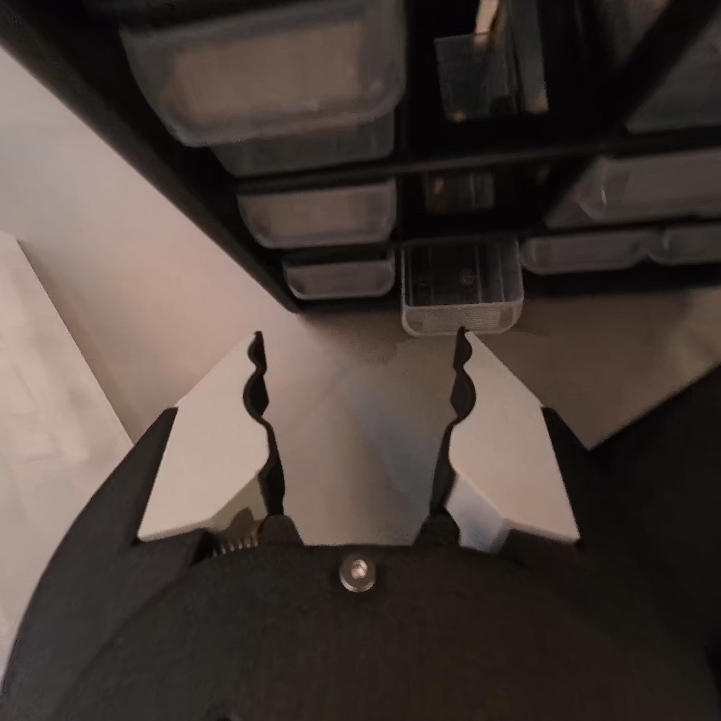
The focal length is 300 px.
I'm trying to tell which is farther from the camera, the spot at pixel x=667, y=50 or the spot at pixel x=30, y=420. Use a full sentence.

In this photo, of the spot at pixel x=667, y=50 and the spot at pixel x=30, y=420, the more distant one is the spot at pixel x=30, y=420.

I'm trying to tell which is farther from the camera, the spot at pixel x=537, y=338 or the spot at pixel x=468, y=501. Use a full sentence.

In this photo, of the spot at pixel x=537, y=338 and the spot at pixel x=468, y=501, the more distant one is the spot at pixel x=537, y=338.

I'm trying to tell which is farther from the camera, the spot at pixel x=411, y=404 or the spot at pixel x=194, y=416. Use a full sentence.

In this photo, of the spot at pixel x=411, y=404 and the spot at pixel x=194, y=416, the more distant one is the spot at pixel x=411, y=404.

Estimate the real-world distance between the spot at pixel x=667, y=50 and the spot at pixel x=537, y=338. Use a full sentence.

In the real scene, the spot at pixel x=667, y=50 and the spot at pixel x=537, y=338 are separated by 144 millimetres, point to point.

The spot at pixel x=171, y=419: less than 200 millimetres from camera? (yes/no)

yes

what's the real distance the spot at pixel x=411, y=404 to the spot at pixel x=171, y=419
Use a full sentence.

The vector from the spot at pixel x=411, y=404 to the spot at pixel x=171, y=419 has a length of 141 millimetres.

